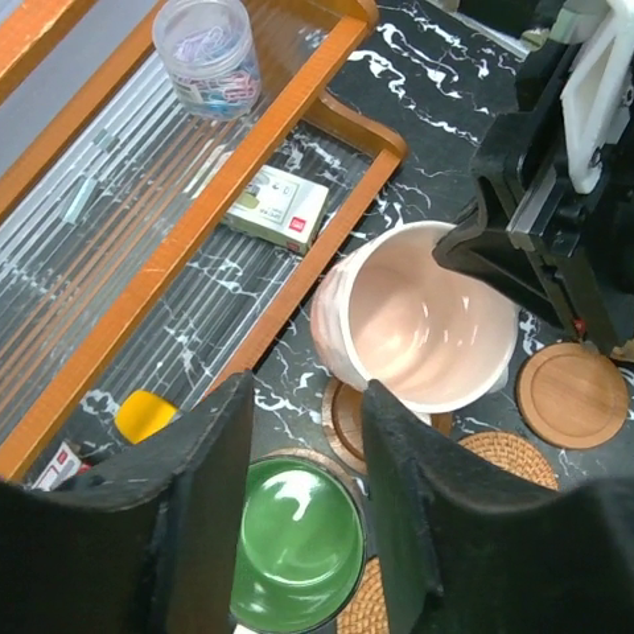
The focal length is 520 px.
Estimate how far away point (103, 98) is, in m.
0.357
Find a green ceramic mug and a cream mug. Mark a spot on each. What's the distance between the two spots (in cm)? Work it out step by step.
Green ceramic mug: pixel (301, 535), depth ≈ 41.1 cm
Cream mug: pixel (419, 326), depth ≈ 30.2 cm
Gap across the image ≈ 18.2 cm
Depth gap = 41.1 − 30.2 = 10.9 cm
Distance = √(gap across the image² + depth gap²) = √(18.2² + 10.9²) = 21.2 cm
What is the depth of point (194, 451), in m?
0.089
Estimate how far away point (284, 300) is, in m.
0.451
